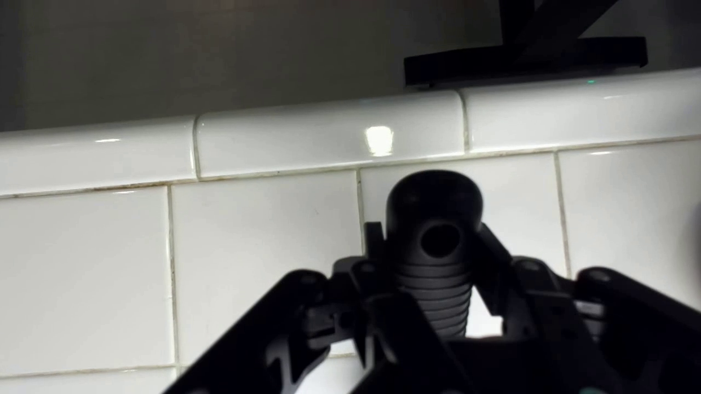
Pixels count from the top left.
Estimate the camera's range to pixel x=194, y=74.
roughly 1237 mm
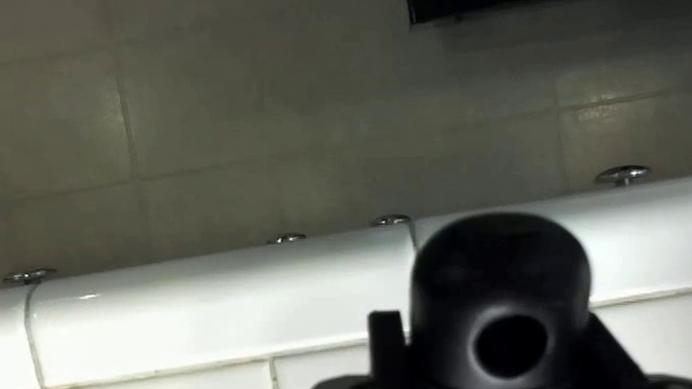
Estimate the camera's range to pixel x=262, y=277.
roughly 290 mm
